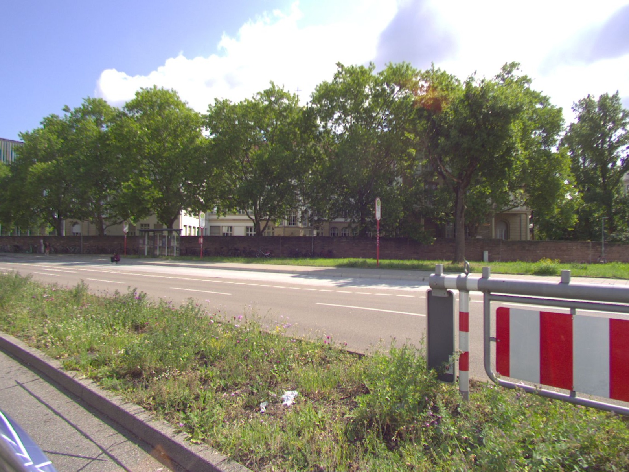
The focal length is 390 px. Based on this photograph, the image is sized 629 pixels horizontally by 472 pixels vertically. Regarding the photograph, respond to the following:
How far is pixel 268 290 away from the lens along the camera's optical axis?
12195 millimetres

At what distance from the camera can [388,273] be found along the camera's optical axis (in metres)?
17.3

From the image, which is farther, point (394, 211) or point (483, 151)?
point (394, 211)

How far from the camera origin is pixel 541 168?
35.6 m

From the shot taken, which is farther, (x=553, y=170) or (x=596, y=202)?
(x=596, y=202)

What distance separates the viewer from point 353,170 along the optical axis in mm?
39176

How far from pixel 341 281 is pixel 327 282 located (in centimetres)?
67

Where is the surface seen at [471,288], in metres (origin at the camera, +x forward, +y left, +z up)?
(12.73, -5.13, -1.67)

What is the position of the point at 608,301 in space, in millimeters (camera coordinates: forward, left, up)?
(9390, -7140, -1543)

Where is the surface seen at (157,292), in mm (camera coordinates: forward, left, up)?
(11190, 4423, -1552)

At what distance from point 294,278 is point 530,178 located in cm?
2606

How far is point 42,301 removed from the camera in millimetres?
7598

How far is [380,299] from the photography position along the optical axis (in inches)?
391

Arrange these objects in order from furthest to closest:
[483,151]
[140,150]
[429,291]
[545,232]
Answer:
[545,232] → [140,150] → [483,151] → [429,291]

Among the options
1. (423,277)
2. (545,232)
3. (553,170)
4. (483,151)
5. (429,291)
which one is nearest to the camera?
(429,291)

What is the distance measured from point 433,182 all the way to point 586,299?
4372cm

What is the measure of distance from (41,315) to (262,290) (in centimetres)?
651

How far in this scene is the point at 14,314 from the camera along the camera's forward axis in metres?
6.57

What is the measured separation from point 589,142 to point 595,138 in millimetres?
1070

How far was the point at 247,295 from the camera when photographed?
10477 millimetres

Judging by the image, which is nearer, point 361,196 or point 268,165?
point 268,165

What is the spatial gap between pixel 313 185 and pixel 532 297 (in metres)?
25.8

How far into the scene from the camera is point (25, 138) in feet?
137
